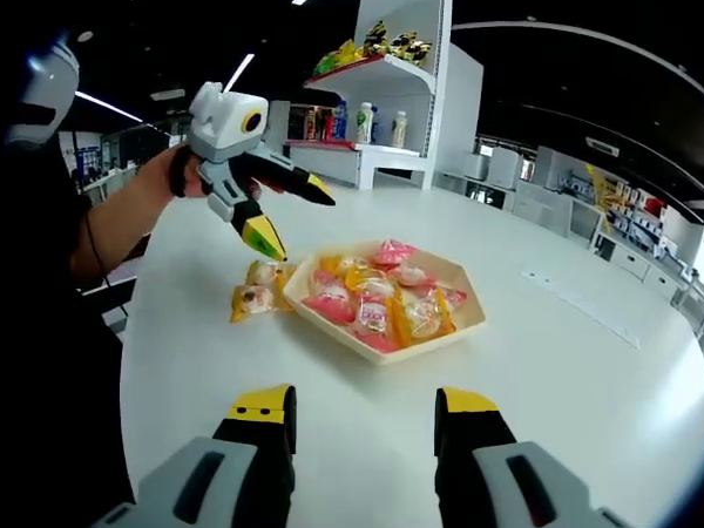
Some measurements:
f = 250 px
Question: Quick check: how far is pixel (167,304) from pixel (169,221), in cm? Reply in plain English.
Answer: The segment joining pixel (167,304) and pixel (169,221) has a length of 37.8 cm.

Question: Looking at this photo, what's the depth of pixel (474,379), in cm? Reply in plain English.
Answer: From the lens, pixel (474,379) is about 18.0 cm away.

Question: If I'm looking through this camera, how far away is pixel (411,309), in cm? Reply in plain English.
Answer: Pixel (411,309) sits 20.5 cm from the camera.

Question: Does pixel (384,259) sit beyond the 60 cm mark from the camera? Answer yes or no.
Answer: no

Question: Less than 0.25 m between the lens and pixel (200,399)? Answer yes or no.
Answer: yes

